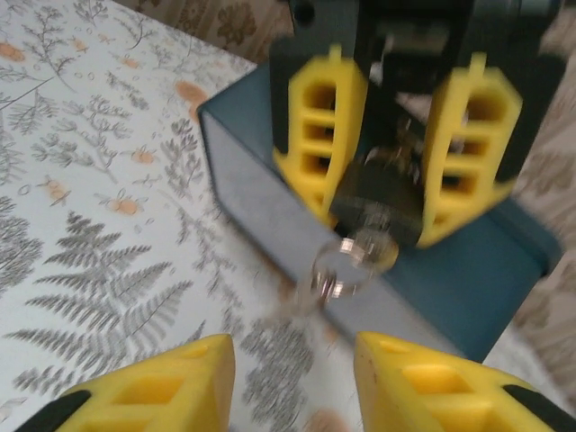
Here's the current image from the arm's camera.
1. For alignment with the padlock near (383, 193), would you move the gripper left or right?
right
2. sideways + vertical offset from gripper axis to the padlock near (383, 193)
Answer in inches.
right by 1.2 in, then up by 1.1 in
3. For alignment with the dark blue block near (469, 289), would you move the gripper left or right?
right
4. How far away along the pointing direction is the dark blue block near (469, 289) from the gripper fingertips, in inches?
about 1.9 in
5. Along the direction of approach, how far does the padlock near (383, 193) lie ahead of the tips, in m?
about 0.043 m
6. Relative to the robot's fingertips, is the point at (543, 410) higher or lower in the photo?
lower
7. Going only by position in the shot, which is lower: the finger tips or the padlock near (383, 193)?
the finger tips
